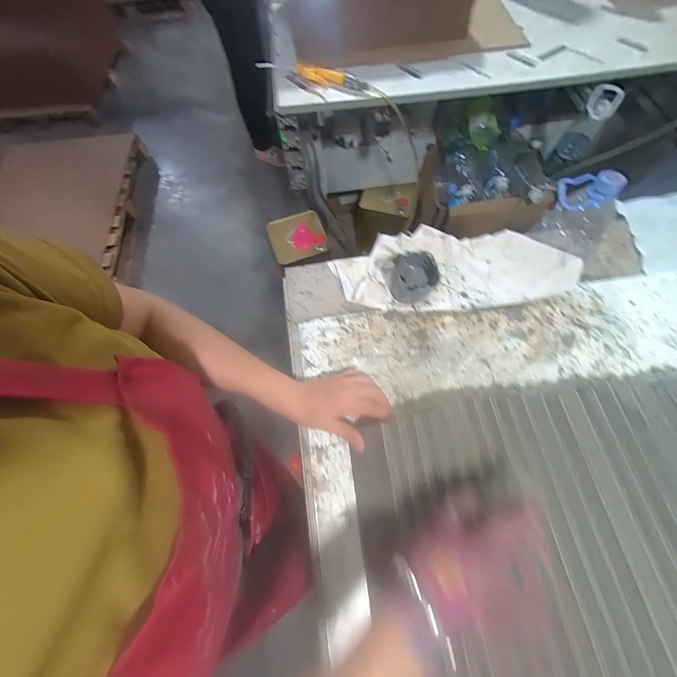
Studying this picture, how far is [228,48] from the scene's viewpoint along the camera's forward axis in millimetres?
1632

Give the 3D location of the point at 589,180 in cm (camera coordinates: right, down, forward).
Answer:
(37.9, -23.8, 44.4)

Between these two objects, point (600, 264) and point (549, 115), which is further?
point (549, 115)

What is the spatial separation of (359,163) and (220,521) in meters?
1.417

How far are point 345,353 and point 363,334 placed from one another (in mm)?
43

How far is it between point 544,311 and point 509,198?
0.865 metres

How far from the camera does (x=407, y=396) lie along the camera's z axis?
0.424 metres

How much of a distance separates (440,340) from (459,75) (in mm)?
776

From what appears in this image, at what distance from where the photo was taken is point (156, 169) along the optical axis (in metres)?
2.186

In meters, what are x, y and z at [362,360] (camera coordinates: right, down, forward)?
(0.036, 0.033, 0.445)

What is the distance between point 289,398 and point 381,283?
24.6cm

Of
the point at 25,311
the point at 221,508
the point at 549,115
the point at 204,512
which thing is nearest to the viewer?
the point at 25,311

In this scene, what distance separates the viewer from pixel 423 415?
0.362 m

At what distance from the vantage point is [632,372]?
0.432 m

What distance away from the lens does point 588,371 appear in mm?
432

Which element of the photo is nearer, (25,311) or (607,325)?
(25,311)

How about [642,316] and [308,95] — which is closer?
[642,316]

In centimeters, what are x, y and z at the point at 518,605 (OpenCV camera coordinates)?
(13.9, 20.6, 22.7)

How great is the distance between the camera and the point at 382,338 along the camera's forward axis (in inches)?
18.10

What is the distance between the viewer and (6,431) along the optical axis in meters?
0.141

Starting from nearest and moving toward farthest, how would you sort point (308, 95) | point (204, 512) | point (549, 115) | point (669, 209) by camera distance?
point (204, 512)
point (669, 209)
point (308, 95)
point (549, 115)

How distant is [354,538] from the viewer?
357 millimetres

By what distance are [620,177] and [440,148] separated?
38.08 inches
